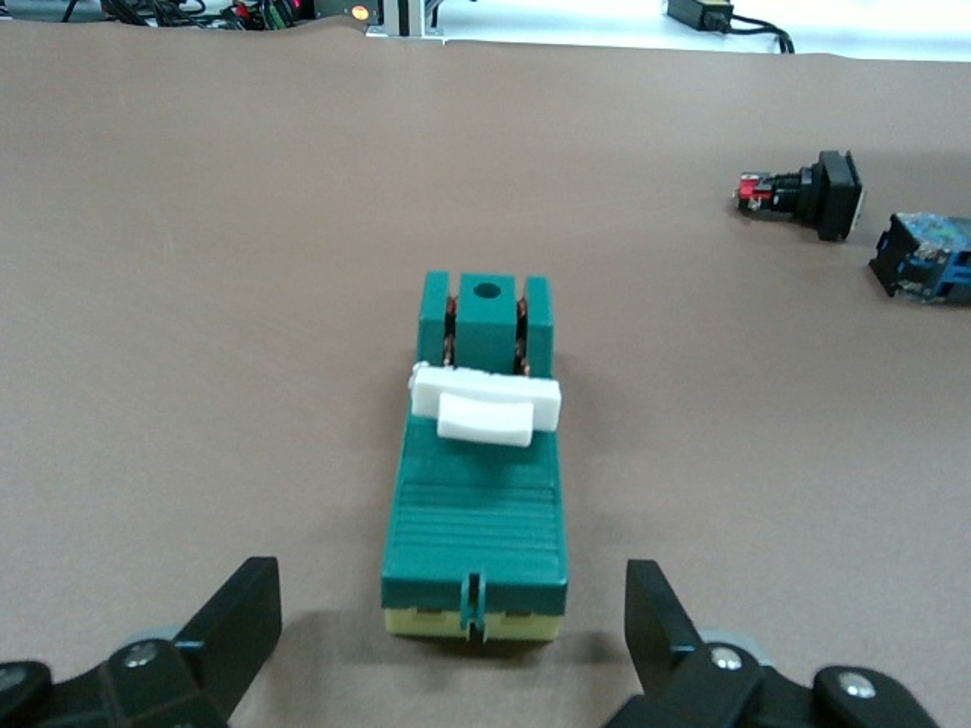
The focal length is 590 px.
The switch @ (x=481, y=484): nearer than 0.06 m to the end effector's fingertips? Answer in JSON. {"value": true}
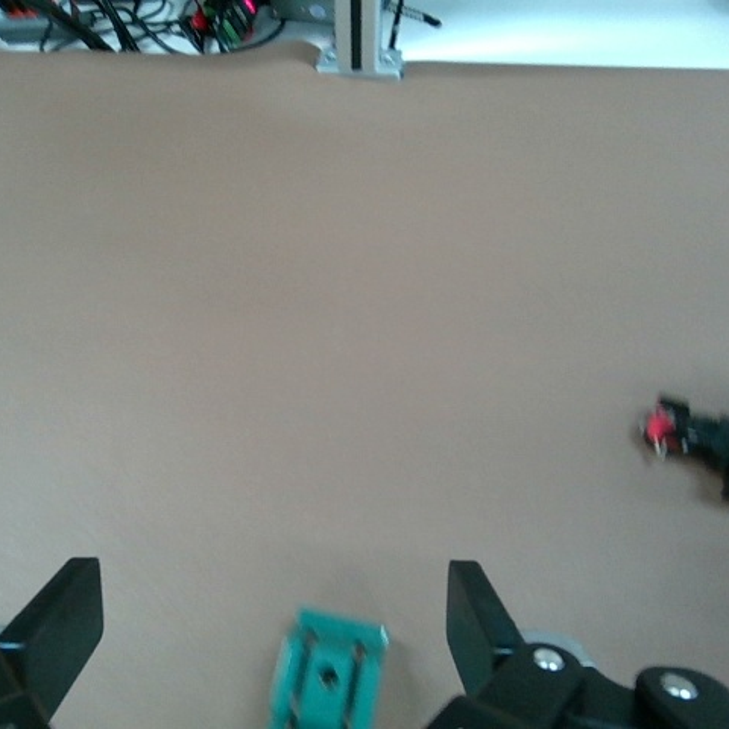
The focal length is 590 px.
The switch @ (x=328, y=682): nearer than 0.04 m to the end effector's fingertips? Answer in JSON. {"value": false}
